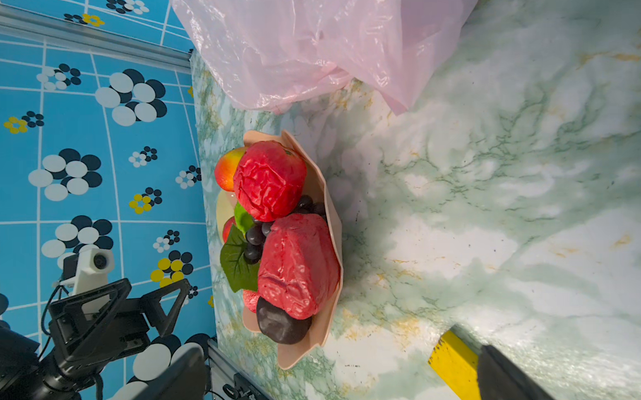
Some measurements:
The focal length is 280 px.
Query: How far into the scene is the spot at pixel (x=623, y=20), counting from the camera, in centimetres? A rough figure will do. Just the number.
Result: 13
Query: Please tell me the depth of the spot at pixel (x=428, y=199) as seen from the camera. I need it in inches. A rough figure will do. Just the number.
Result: 9
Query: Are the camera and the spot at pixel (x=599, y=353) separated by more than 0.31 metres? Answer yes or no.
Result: no
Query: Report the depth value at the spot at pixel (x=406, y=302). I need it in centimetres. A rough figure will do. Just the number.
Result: 25
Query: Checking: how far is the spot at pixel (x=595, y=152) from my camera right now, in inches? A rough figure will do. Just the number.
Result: 6
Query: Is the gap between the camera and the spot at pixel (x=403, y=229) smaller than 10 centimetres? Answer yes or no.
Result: no
